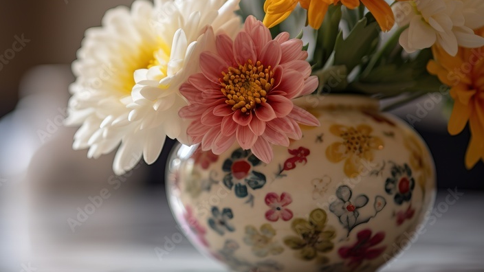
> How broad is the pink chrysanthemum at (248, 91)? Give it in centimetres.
6.3 centimetres
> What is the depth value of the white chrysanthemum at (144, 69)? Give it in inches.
Depth: 19.8 inches.
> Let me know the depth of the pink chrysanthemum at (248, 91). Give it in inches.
18.6 inches.
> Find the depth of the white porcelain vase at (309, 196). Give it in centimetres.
About 50.1 centimetres.
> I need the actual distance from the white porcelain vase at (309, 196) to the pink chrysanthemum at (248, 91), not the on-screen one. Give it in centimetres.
6.4 centimetres
